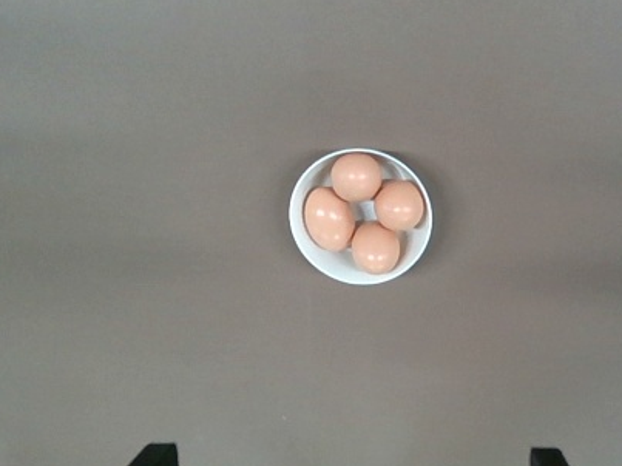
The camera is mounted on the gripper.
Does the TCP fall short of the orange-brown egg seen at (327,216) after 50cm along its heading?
No.
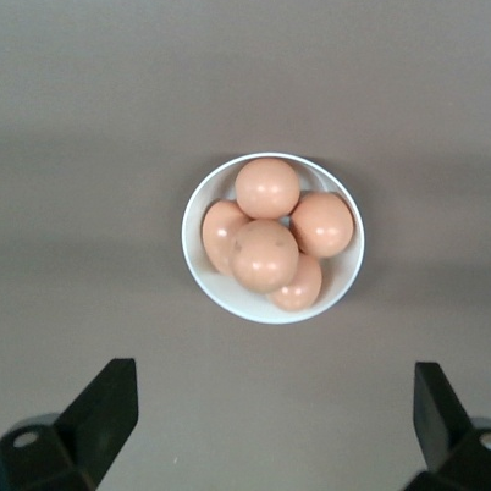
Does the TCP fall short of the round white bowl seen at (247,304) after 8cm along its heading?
Yes.
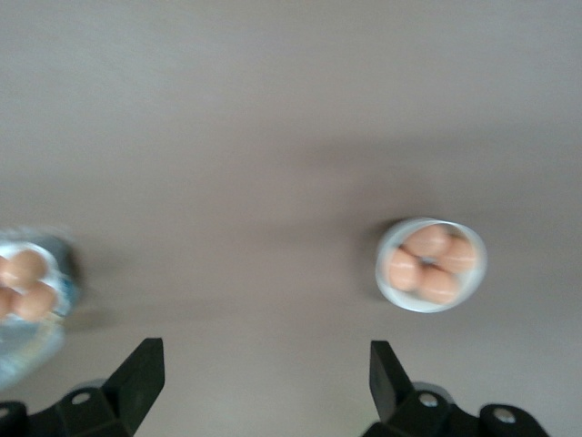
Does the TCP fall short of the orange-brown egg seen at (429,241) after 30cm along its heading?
No.
